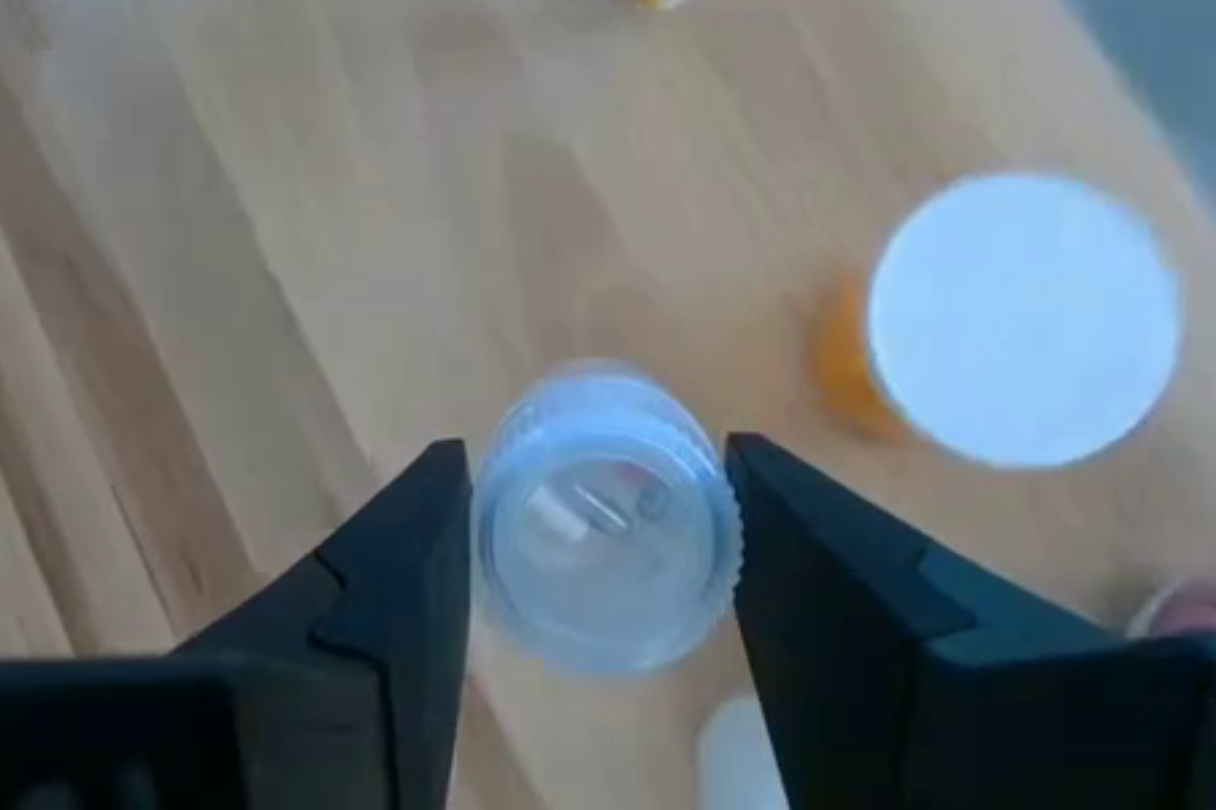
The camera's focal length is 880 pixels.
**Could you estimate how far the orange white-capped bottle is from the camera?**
about 13.4 centimeters

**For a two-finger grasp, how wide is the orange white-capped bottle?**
about 4.7 centimeters

